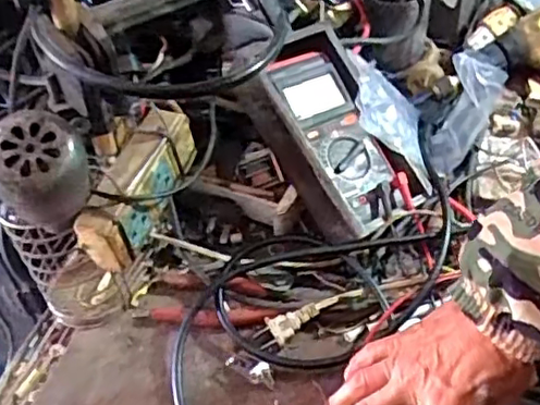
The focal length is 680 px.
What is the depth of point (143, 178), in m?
0.512
